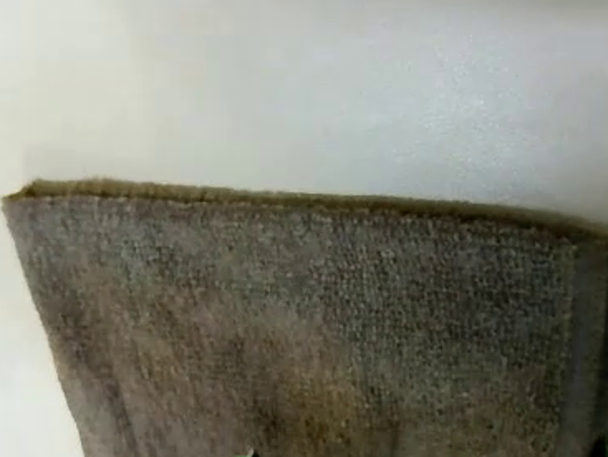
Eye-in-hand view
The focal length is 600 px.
### Distance of point (373, 345) from the lens, in centimetres?
13 cm

### How far are point (265, 212) and point (373, 345) from each other, in centimetres?
4 cm

### What distance separates point (482, 346) from point (181, 105), in centimetres?
9 cm

### Based on this photo, what's the distance between point (0, 45) and point (579, 113), in centimetres?
16 cm

### Tell me how far into the scene point (100, 230) sits, measured from the camera. Measure in centimetres.
15 cm

### Now determine: point (579, 113) or point (0, 45), which is farther from the camera?
point (0, 45)

### does the camera sit more than 30 cm from point (181, 105)
nope

### How far is point (482, 346) from me, looking through this camera, in centimetres?
12 cm

